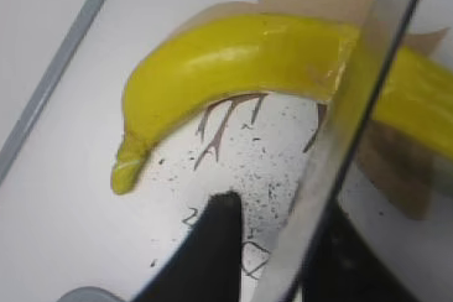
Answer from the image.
The lateral correction needed for the banana seen at (235, 68) is to the left.
